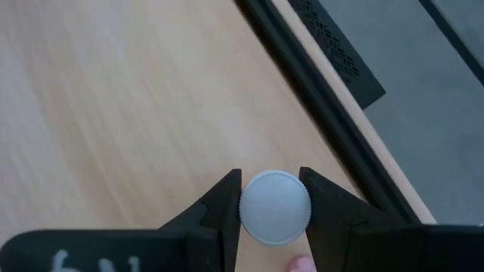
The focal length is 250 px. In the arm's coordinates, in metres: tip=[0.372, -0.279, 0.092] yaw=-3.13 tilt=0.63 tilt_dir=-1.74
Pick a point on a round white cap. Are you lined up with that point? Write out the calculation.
Round white cap: pixel (274, 206)
Where the gripper would land if lowered straight down: (267, 178)
Error right in the picture ~ -0.002 m
Error up in the picture ~ -0.012 m
Picture right, in the arm's axes = (cos(yaw), sin(yaw)) = (cos(-3.13), sin(-3.13)) = (-1.000, -0.012)
Picture up, in the arm's axes = (-sin(yaw), cos(yaw)) = (0.012, -1.000)
Move = error right * picture right + error up * picture up = -0.002 * (-1.000, -0.012) + (-0.012) * (0.012, -1.000) = (0.002, 0.012) m
Target = tip + move = (0.372, -0.279) + (0.002, 0.012) = (0.374, -0.267) m
Length of the move = sqrt(0.002**2 + 0.012**2) = 0.012 m
Lined up (within 0.02 m)? 0.012 < 0.02, so yes
